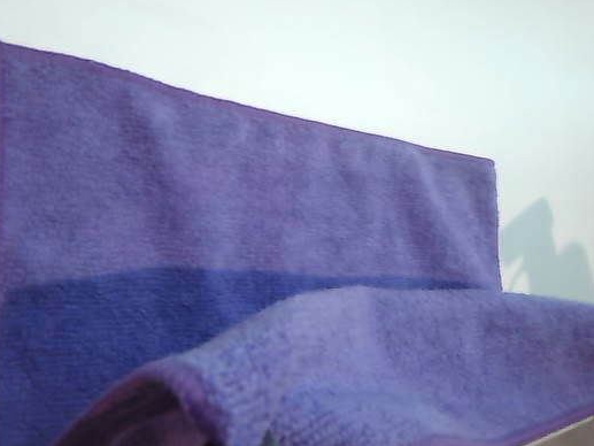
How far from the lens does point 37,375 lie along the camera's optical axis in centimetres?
17.6

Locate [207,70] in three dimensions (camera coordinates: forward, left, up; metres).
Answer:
(0.228, 0.039, 0.066)

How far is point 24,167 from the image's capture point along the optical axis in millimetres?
179

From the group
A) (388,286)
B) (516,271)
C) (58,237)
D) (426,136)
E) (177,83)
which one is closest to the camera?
(58,237)

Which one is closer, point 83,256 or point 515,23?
point 83,256

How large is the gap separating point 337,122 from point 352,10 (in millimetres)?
65

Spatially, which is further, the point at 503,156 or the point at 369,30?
the point at 503,156

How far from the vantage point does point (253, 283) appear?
225 mm

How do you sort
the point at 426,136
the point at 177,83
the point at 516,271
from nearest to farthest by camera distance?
1. the point at 177,83
2. the point at 426,136
3. the point at 516,271

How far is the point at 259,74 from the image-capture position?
245 mm

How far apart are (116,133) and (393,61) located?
0.574ft

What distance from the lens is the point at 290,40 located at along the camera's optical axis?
0.849ft

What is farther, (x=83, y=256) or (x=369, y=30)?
(x=369, y=30)

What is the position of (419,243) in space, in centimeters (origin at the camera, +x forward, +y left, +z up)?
(29.1, -6.8, -1.1)

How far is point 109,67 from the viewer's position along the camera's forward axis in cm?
20.1

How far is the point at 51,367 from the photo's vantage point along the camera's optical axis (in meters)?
0.178

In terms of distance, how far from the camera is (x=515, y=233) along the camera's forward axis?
1.230 ft

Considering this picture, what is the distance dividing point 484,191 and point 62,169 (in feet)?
0.865

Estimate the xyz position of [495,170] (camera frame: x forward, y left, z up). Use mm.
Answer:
(365, -138, 36)

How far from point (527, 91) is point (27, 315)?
1.228 ft

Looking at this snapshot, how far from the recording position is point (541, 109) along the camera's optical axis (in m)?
0.414

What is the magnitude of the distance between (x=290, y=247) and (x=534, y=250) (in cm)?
23.7

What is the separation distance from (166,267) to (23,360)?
5.9 centimetres
